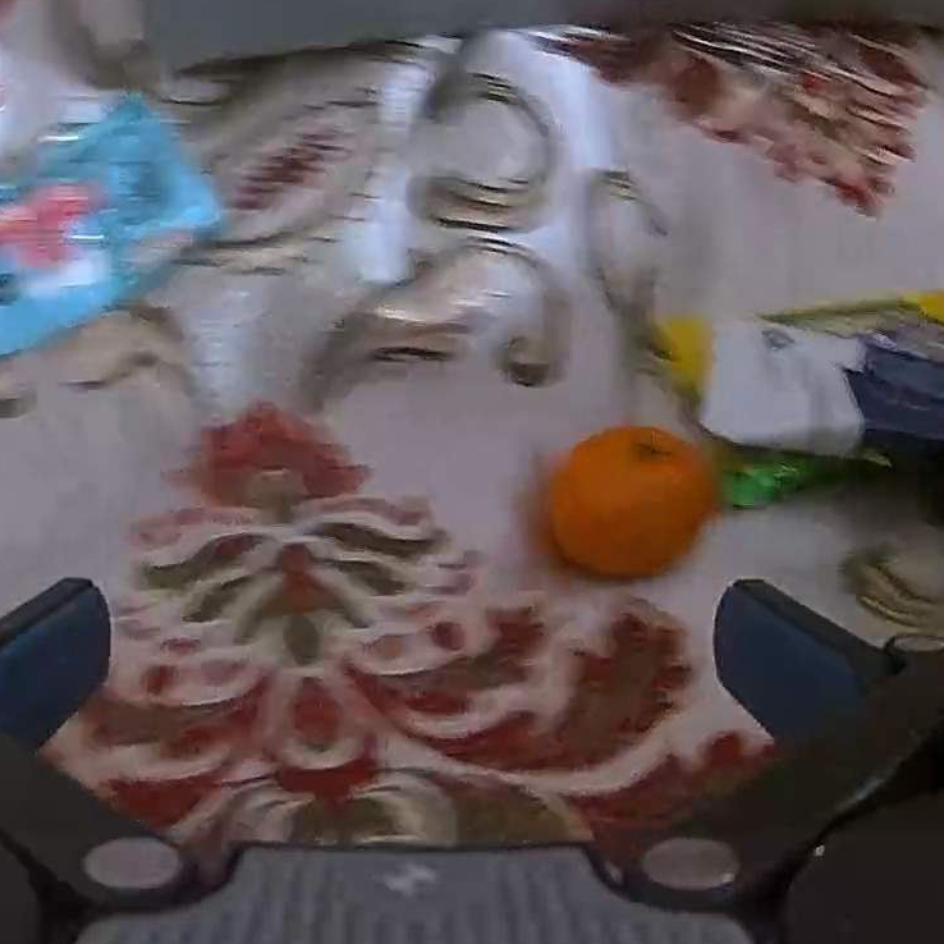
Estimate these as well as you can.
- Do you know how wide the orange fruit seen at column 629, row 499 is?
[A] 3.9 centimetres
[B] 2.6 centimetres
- [A] 3.9 centimetres
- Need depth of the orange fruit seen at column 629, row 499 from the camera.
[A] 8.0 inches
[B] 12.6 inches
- [A] 8.0 inches
